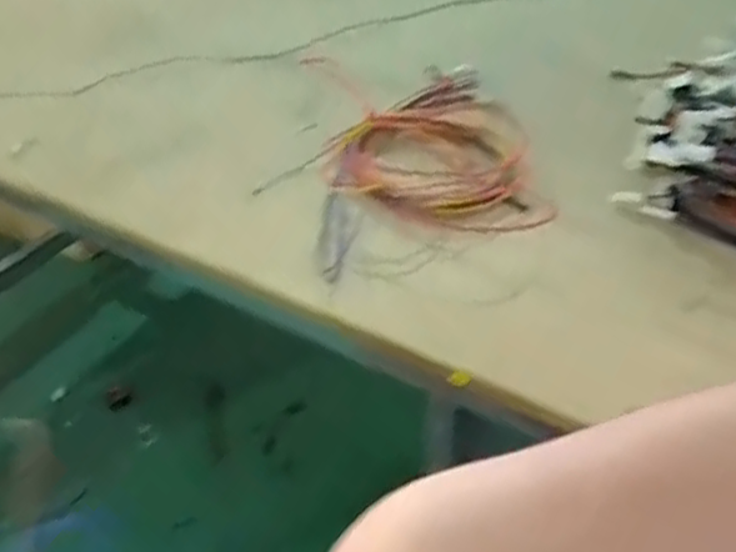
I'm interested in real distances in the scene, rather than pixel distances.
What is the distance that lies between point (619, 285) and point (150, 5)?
73.6 cm

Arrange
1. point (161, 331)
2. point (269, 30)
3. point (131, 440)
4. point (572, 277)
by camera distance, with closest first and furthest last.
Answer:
1. point (572, 277)
2. point (269, 30)
3. point (131, 440)
4. point (161, 331)

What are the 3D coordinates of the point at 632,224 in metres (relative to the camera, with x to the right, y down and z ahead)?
(0.216, -0.042, 0.680)

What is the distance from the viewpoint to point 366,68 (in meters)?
1.098

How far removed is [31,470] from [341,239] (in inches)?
39.80

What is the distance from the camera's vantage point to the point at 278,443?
1.342m

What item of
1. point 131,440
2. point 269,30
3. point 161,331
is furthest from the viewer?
point 161,331

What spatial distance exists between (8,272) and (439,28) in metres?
0.926

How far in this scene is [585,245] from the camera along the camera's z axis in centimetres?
66.2

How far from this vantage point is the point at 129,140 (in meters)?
0.954

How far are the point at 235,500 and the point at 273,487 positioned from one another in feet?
0.240

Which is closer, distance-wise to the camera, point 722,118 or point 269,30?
point 722,118

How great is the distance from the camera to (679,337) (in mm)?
571

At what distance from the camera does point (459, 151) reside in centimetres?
77.7

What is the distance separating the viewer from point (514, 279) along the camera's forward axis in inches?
25.42

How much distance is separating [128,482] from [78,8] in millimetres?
762

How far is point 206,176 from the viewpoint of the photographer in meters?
0.961

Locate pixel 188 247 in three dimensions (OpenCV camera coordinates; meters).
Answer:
(-0.217, -0.034, 1.004)

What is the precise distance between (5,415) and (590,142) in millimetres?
1199

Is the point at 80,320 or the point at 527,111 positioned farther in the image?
the point at 80,320

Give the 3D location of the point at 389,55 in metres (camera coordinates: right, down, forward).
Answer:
(0.027, -0.282, 1.063)

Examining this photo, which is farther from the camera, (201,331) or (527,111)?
(201,331)

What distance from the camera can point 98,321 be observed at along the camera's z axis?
5.169 ft
